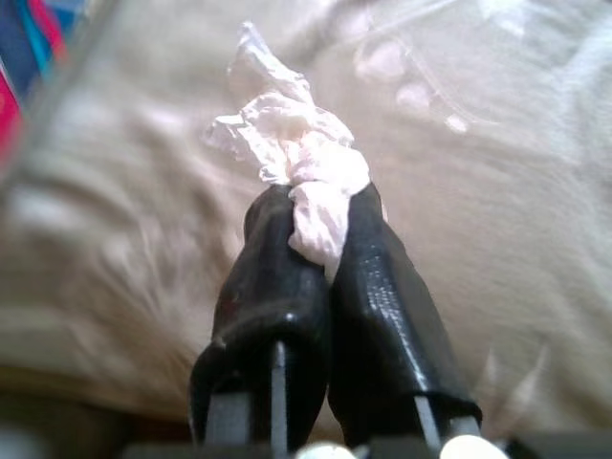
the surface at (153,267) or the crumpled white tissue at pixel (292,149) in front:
The crumpled white tissue at pixel (292,149)
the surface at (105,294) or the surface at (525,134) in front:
The surface at (105,294)
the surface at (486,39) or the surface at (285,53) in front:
The surface at (285,53)
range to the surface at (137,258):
5.3 inches
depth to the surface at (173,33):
5.5 inches
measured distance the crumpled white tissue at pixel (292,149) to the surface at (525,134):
5.2 inches
